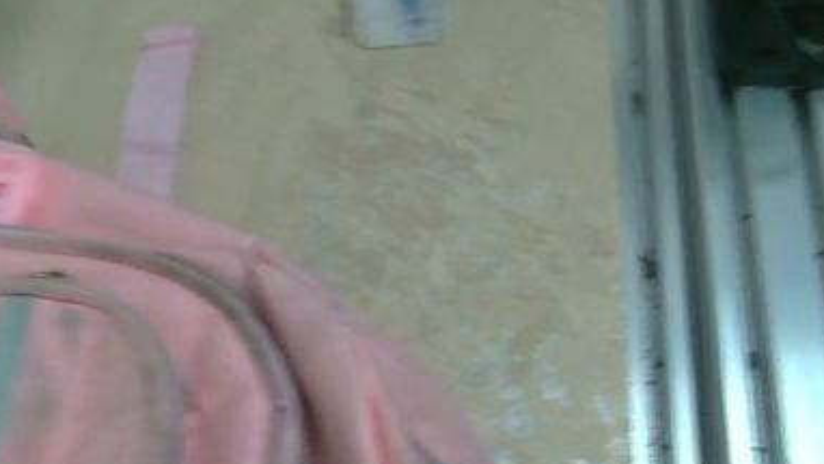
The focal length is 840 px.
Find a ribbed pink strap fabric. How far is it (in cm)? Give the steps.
Pixel: (156, 102)
Opposite edges: (125, 104), (185, 115)
Size in pixels = √((185 - 125)² + (115 - 104)²) = 61 px
Real size ≈ 2.9 cm
Depth = focal length × real size / size in pixels = 840 × 2.9 / 61 = 39.9 cm
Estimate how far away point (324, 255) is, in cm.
33.2
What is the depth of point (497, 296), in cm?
31.9
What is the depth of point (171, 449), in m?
0.208
